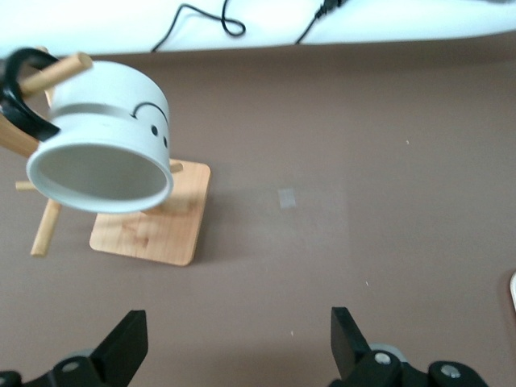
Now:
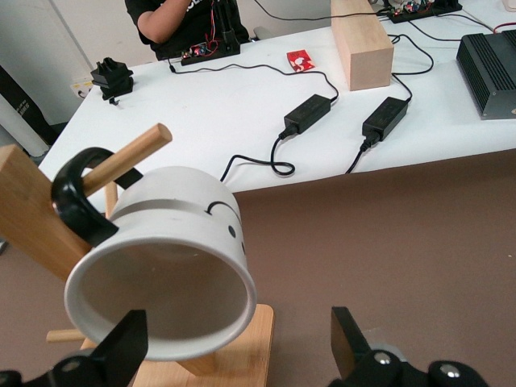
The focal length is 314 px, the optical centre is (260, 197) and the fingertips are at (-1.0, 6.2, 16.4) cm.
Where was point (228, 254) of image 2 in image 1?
[149, 153]
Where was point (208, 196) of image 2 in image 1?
[134, 98]
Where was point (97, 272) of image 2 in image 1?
[49, 160]
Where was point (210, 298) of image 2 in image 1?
[144, 173]
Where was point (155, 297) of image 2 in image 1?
[101, 169]
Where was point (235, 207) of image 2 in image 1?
[161, 103]
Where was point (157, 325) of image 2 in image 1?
[105, 189]
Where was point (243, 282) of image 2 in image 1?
[163, 171]
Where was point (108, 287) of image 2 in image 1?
[61, 163]
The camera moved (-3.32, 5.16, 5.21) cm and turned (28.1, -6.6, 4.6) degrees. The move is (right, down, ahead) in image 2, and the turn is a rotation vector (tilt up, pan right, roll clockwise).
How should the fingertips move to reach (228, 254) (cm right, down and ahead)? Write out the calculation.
In image 1: (149, 153)
Lens distortion: small
With the camera's turn undone = (149, 153) rotated by (-28.1, 6.6, -4.6) degrees = (187, 319)
Disparity in y = 319 - 254 = 65 px
Pixels from centre = 319 - 197 = 122 px
Depth = (focal length · move down - pixels from centre · move ahead) / disparity = (314 · 5.16 - 122 · 5.21) / 65 = (1620.24 - 635.62) / 65 = 984.62 / 65 = 15.1 cm
Right of the camera = (x - centre x) · depth / focal length = (228 - 260) · 15.1 / 314 = -1.5 cm
Down from the camera = (y - centre y) · depth / focal length = (254 - 197) · 15.1 / 314 = 2.7 cm
Offset = (right, down, depth) - fingertips = (-1.5, 2.7, 15.1) - (-1.0, 6.2, 16.4) = (-0.5, -3.5, -1.3) cm
Is that point where the fingertips would close? no
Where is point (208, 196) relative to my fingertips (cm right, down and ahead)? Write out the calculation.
In image 1: (134, 98)
Lens distortion: small
With the camera's turn undone = (134, 98) rotated by (-28.1, 6.6, -4.6) degrees = (176, 265)
Disparity in y = 265 - 196 = 69 px
Pixels from centre = 265 - 197 = 68 px
Depth = (focal length · move down - pixels from centre · move ahead) / disparity = (314 · 5.16 - 68 · 5.21) / 69 = (1620.24 - 354.28) / 69 = 1265.96 / 69 = 18.3 cm
Right of the camera = (x - centre x) · depth / focal length = (208 - 260) · 18.3 / 314 = -3.0 cm
Down from the camera = (y - centre y) · depth / focal length = (196 - 197) · 18.3 / 314 = -0.1 cm
Offset = (right, down, depth) - fingertips = (-3.0, -0.1, 18.3) - (-1.0, 6.2, 16.4) = (-2.0, -6.3, 1.9) cm
Is that point where the fingertips would close? no
